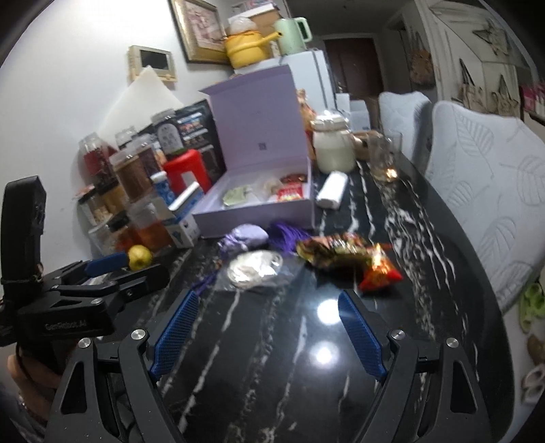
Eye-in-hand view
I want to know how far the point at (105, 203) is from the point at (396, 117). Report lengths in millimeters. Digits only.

1022

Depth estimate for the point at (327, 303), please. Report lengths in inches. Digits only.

9.0

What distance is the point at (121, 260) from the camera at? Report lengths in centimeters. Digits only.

19.2

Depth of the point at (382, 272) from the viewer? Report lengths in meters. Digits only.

0.205

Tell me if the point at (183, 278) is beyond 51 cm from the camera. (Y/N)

N.

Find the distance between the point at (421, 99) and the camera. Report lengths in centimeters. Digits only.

39.0

